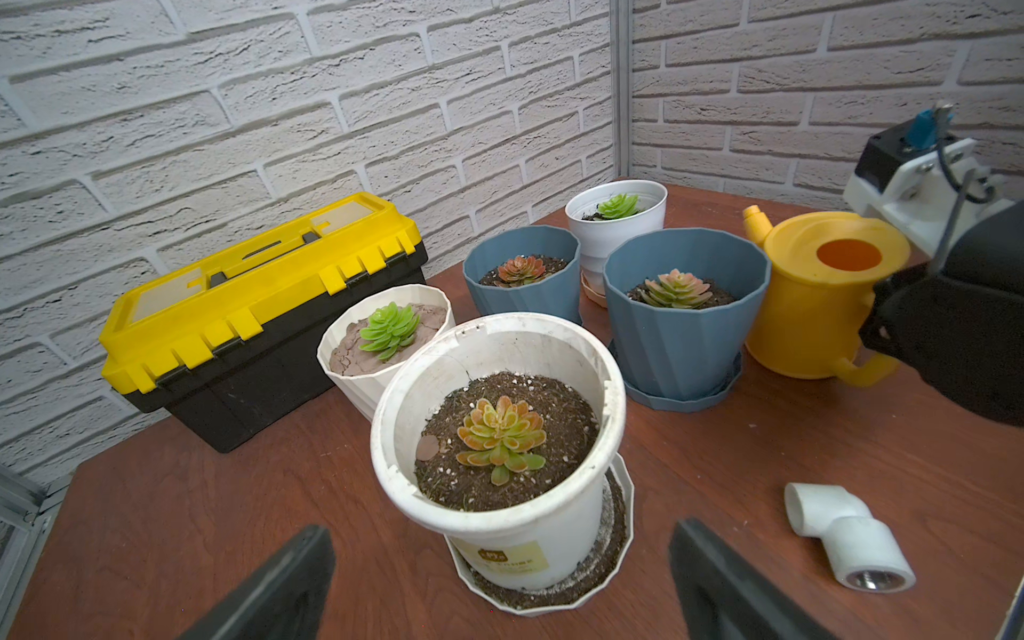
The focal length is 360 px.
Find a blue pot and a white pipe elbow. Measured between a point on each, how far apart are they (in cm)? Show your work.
Blue pot: pixel (677, 350), depth ≈ 31.0 cm
White pipe elbow: pixel (826, 512), depth ≈ 24.4 cm
Difference across the image ≈ 12.2 cm
Depth difference = 31.0 − 24.4 = 6.6 cm
Straight-line distance = √(difference across the image² + depth difference²) = √(12.2² + 6.6²) = 13.9 cm
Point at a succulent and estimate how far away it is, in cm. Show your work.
Location: (503, 432)
Edge pixels: (461, 438), (543, 442)
Apparent size = √((543 − 461)² + (442 − 438)²) = 82 px
Real size ≈ 5.6 cm
Distance from the camera = focal length × real size ÷ apparent size = 360 × 5.6 ÷ 82 = 24.6 cm
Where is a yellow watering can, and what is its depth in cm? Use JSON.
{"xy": [833, 252], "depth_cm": 30.3}
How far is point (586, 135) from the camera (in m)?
0.827
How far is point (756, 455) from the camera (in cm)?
31.2
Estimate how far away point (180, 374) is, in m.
0.380
